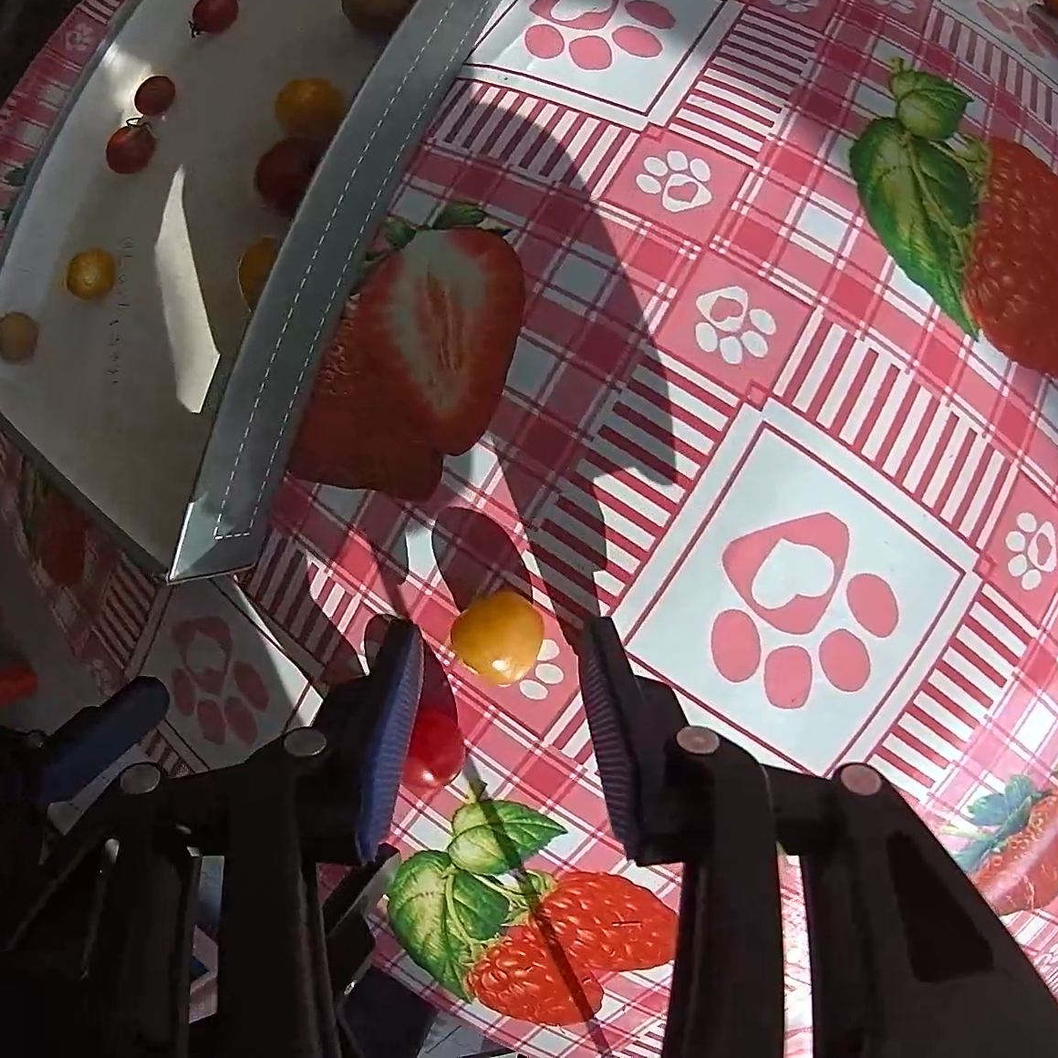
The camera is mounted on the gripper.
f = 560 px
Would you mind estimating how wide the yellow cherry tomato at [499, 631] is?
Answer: 2.1cm.
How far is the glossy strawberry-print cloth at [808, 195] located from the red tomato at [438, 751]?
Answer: 16.8cm.
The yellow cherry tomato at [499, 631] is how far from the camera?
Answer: 12.4cm.
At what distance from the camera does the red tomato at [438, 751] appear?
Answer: 12.8cm.
